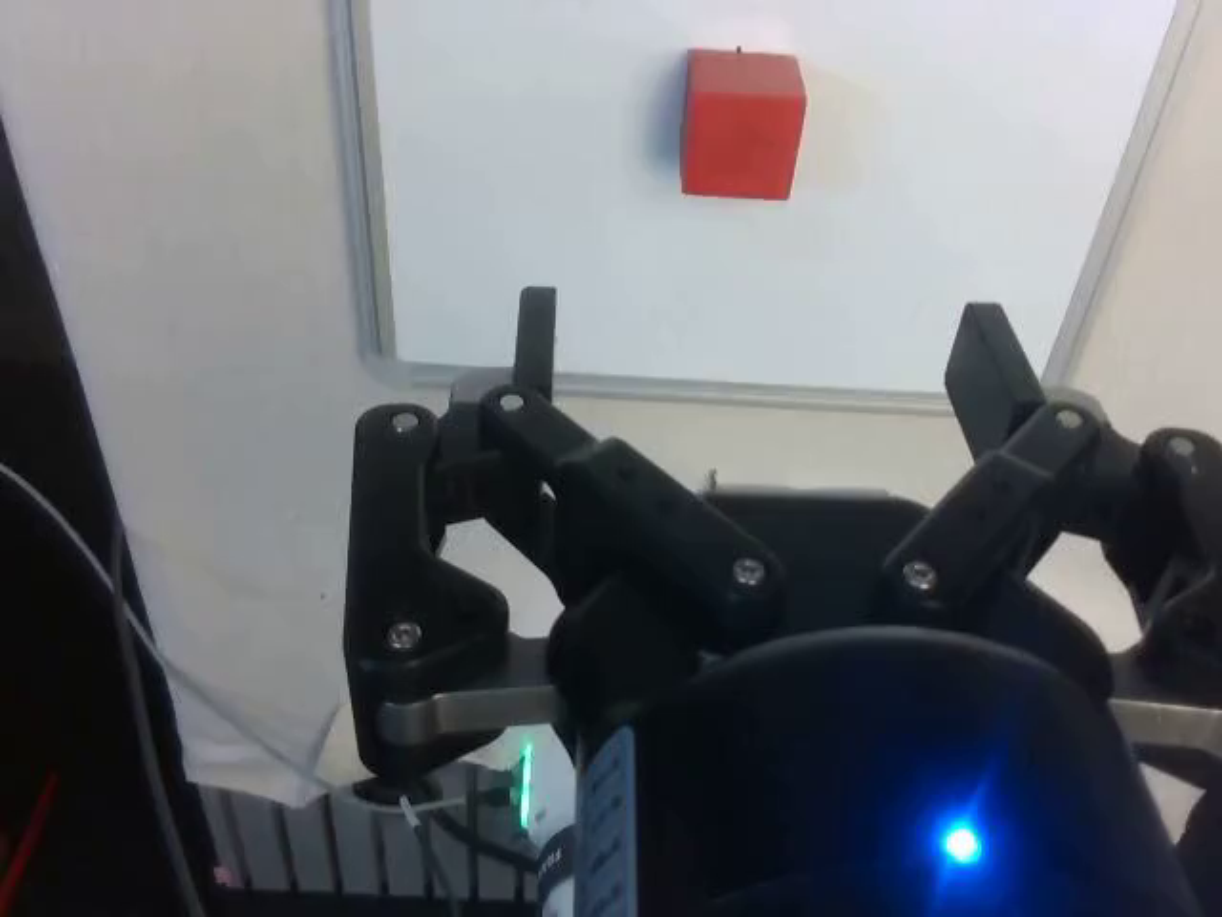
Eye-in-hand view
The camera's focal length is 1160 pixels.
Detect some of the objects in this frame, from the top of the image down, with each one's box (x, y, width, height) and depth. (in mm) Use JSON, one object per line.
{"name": "whiteboard", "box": [355, 0, 840, 394], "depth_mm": 571}
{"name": "red cube", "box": [682, 50, 124, 151], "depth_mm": 501}

